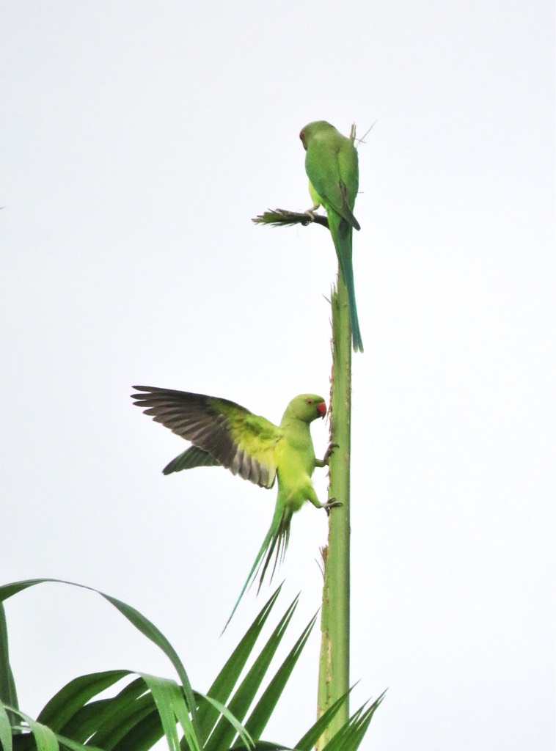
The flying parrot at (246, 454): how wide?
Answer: Approximately 0.42 m.
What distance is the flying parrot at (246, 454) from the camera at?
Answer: Approximately 2.61 m.
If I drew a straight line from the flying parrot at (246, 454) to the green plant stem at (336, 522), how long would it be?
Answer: ~0.59 m
